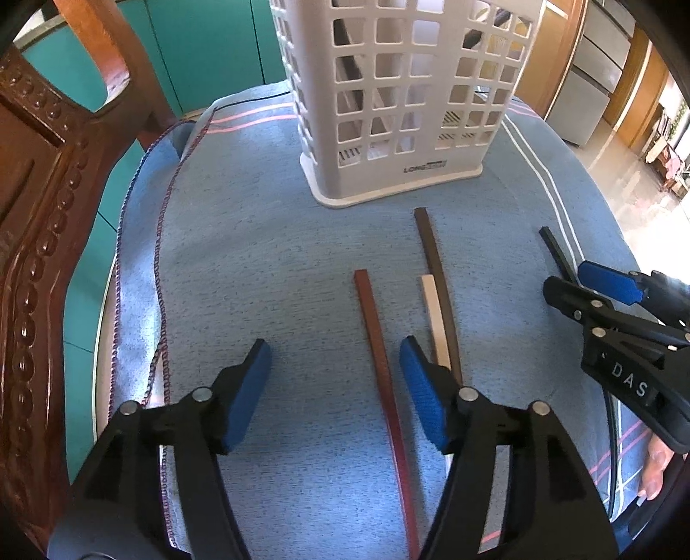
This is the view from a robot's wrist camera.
How far from the camera would you say the spot at x=440, y=407 is? 7.1cm.
Find the distance between the spot at x=315, y=166 and the camera. 13.4cm.
Which sits in front relative to the camera, the spot at x=183, y=325 or the spot at x=283, y=500? The spot at x=283, y=500.
How much distance lies between the spot at x=183, y=325 and the spot at x=166, y=291, point to point? 2.4cm.
Say the depth of the spot at x=459, y=377. 10.8cm.
Which one's nearer, the spot at x=166, y=291 or the spot at x=258, y=57? The spot at x=166, y=291.
dist the spot at x=258, y=57 to the spot at x=440, y=407? 120.7cm.
